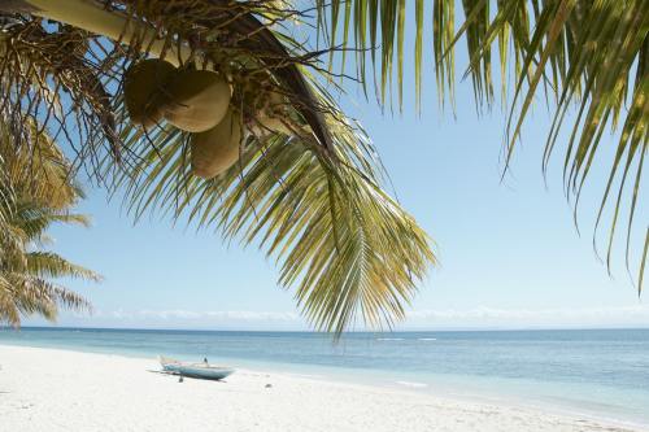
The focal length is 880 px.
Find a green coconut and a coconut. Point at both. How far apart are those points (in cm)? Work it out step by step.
Green coconut: at (147, 90), depth ≈ 277.1 cm
Coconut: at (217, 147), depth ≈ 283.5 cm
Difference across the image ≈ 27.5 cm
Depth difference = 283.5 - 277.1 = 6.4 cm
Total distance = sqrt(difference across the image^2 + depth difference^2) = sqrt(27.5^2 + 6.4^2) = 28.2 cm
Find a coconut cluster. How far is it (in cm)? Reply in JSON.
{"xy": [187, 110], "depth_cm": 268.3}
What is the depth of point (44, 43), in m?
3.657
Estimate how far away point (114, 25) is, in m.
2.975
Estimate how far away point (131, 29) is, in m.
2.992
